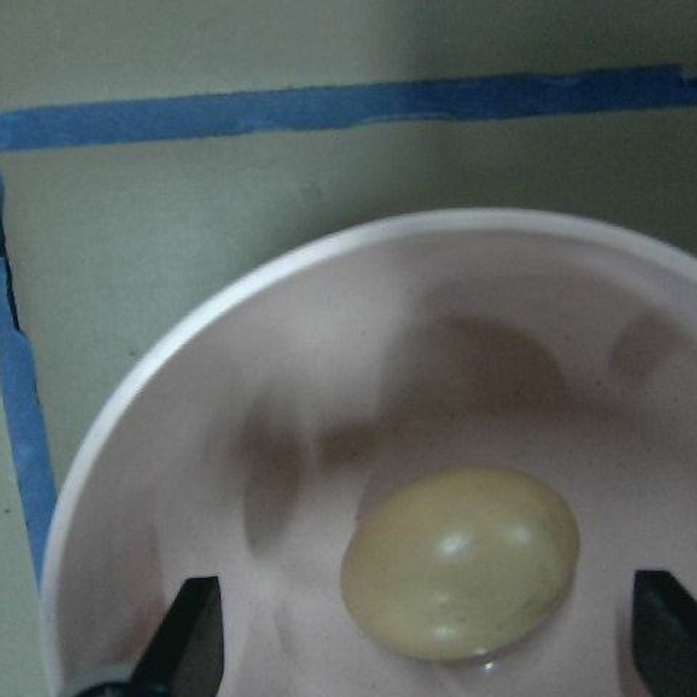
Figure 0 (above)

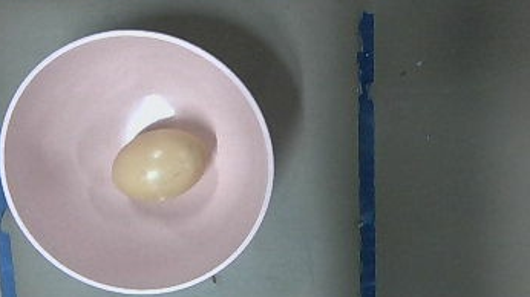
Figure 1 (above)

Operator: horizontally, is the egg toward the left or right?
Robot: left
